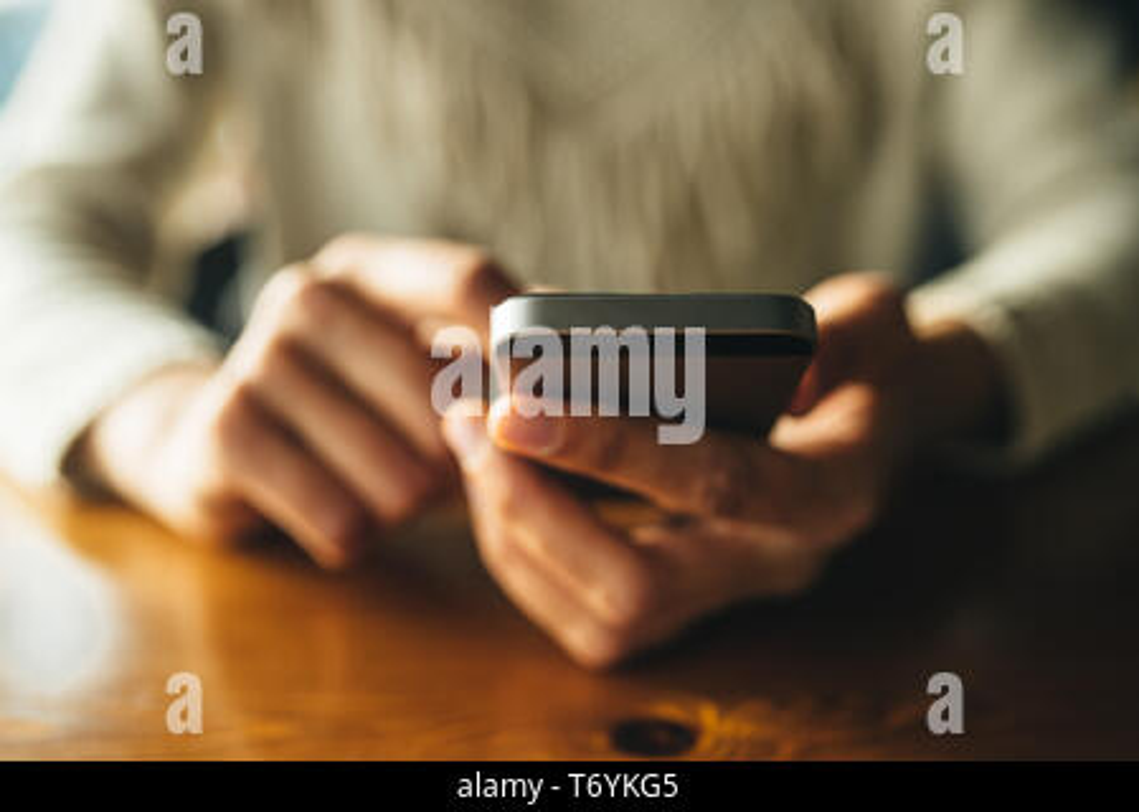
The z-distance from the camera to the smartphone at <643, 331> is 25cm.
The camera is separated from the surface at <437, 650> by 35cm.
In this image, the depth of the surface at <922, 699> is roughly 32cm.
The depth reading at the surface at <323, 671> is 34cm.
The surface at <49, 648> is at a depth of 35cm.
